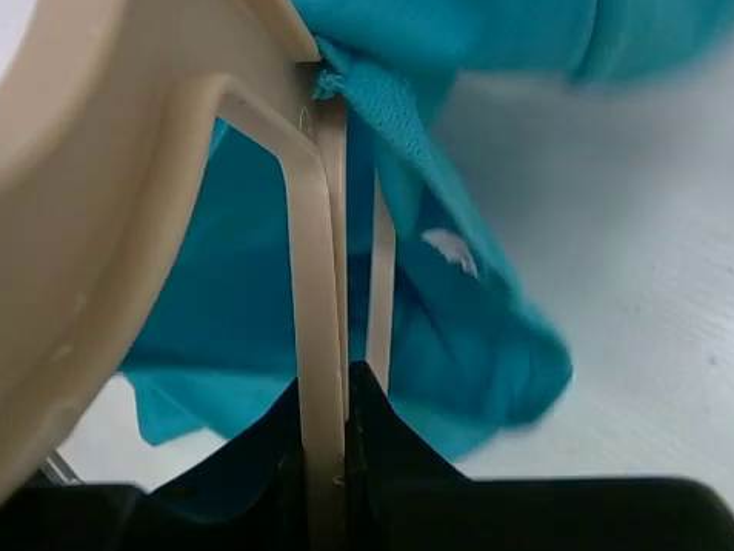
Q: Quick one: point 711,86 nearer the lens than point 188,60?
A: No
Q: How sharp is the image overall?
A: Somewhat soft and blurry
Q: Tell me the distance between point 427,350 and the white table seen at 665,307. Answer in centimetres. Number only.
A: 10.1
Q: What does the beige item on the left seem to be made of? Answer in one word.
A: Plastic
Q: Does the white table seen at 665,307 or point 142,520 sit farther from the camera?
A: white table seen at 665,307
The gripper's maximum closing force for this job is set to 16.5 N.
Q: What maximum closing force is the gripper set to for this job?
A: The maximum closing force is set to 16.5 N.
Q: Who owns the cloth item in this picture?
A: The photo can't tell me who owns it.
